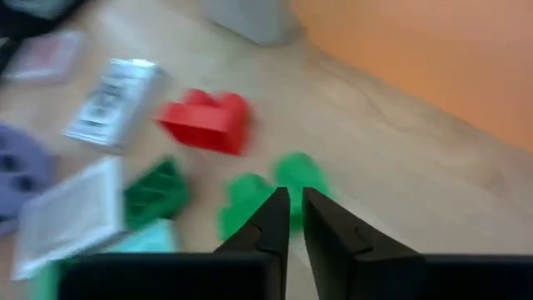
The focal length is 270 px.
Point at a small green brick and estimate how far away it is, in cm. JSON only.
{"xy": [158, 194], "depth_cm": 18.1}
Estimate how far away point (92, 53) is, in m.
0.337
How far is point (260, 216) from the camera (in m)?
0.077
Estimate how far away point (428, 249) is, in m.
0.136
